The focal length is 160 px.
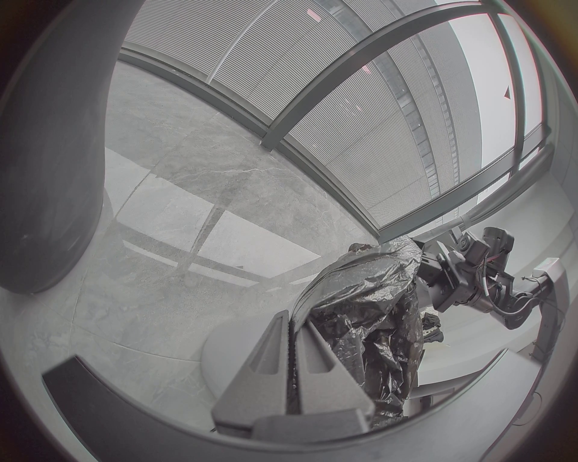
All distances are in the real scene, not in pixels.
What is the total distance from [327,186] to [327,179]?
49mm

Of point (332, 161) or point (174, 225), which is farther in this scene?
point (332, 161)

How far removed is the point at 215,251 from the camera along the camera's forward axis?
1.097ft

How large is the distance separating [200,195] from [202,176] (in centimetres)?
7.4

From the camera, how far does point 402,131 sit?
27.88 inches

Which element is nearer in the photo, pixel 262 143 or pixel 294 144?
pixel 262 143

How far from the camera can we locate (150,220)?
25.5cm

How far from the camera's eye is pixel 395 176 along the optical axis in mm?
981

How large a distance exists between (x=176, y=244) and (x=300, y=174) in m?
0.761

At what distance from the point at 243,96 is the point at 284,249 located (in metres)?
0.786

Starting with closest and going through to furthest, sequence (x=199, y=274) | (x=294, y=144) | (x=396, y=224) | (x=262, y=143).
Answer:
(x=199, y=274)
(x=262, y=143)
(x=294, y=144)
(x=396, y=224)

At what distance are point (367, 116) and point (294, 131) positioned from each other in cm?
41.0

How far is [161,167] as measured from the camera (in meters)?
0.312

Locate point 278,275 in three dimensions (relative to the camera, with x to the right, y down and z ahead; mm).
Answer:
(-29, 126, 431)

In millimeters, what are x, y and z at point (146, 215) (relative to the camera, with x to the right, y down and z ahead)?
(-292, -32, 251)

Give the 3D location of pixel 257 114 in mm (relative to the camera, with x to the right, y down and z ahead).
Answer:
(-170, -625, 709)

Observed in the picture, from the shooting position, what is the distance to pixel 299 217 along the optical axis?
64.4 centimetres

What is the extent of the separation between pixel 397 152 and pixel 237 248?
1104mm

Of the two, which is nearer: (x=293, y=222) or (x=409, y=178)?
(x=293, y=222)

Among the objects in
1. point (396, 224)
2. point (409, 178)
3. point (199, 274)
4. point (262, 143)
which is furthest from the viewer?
point (396, 224)

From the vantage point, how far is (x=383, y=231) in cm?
148.5

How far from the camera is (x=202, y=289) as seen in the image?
10.87 inches

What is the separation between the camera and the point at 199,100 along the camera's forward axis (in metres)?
0.537
